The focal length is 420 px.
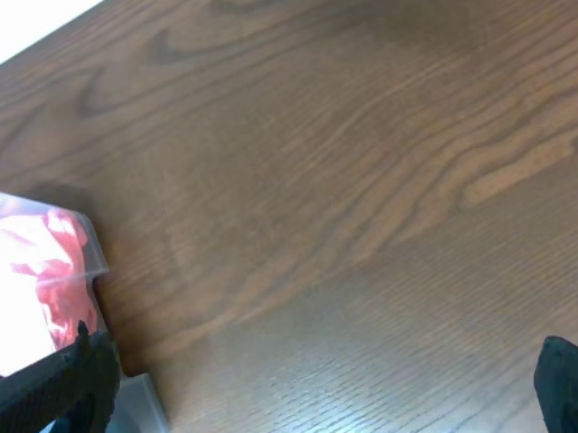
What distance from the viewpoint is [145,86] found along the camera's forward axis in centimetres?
42.2

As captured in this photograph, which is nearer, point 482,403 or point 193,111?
point 482,403

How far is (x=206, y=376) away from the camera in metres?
0.387

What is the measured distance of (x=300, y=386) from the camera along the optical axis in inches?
14.38

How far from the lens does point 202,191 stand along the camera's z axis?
0.400 m

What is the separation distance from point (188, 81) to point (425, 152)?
0.232m

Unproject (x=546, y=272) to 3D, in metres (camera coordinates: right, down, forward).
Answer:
(0.208, 0.045, 0.323)

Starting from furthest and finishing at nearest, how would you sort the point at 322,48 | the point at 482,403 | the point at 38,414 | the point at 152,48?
the point at 152,48
the point at 322,48
the point at 482,403
the point at 38,414

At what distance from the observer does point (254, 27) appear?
39.9 centimetres

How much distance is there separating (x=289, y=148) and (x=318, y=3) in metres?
0.138

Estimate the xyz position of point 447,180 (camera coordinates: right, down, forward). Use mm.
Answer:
(134, -31, 346)

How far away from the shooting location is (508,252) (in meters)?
0.331

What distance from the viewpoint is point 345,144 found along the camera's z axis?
370 millimetres

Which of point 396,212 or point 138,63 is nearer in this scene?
point 396,212

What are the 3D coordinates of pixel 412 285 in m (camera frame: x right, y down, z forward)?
(0.104, 0.058, 0.348)

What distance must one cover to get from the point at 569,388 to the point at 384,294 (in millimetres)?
277

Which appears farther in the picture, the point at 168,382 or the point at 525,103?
the point at 168,382

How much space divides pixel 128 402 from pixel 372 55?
36.1cm

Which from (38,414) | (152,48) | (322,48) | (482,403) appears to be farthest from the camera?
(152,48)

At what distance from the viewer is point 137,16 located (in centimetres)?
43.0

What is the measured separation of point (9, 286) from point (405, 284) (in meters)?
0.331

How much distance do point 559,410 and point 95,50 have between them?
0.482 metres

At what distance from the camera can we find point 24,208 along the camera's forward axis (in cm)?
38.2
